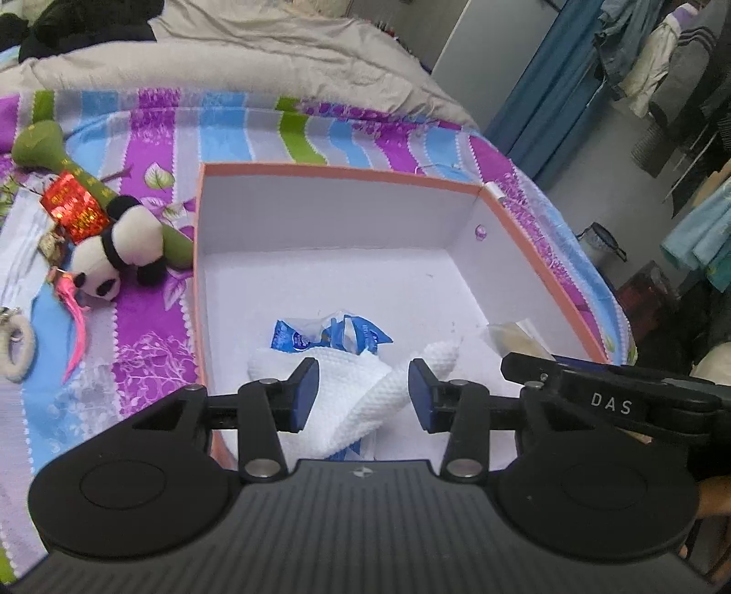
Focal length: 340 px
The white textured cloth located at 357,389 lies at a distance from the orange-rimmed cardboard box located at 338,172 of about 0.21 m.
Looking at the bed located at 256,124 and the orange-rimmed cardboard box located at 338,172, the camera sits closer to the orange-rimmed cardboard box.
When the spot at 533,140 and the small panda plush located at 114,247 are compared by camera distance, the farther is the spot at 533,140.
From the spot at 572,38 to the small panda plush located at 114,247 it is 2.51 m.
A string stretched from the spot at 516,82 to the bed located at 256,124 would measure 2.14 m.
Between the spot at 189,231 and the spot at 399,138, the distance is 0.47 m.
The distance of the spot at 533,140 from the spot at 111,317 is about 2.35 m.
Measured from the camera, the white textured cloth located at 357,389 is 0.23 m away.
